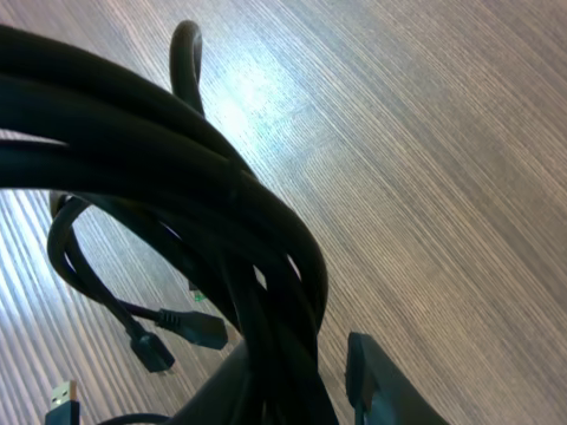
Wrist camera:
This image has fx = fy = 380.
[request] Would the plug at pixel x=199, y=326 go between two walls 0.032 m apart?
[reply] Yes.
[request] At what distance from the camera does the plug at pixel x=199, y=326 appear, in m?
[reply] Approximately 0.247 m.
